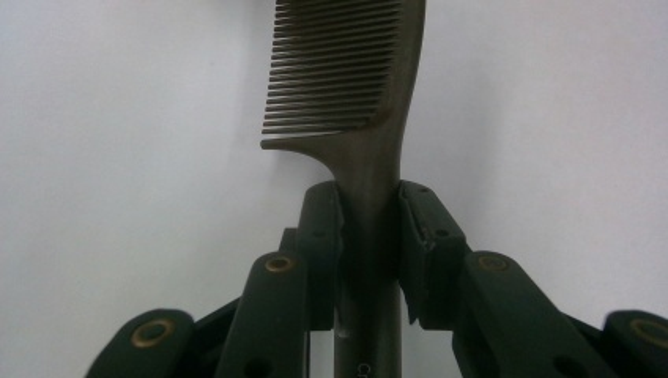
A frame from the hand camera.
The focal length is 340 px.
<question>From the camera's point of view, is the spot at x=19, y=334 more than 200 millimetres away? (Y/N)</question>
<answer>N</answer>
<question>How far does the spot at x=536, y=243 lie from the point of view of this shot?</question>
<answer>139 millimetres</answer>
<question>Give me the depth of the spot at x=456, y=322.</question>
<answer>73 millimetres</answer>
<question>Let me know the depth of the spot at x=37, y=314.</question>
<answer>114 millimetres</answer>
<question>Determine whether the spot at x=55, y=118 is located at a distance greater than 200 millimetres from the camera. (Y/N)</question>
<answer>N</answer>
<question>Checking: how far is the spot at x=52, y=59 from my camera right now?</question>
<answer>128 millimetres</answer>
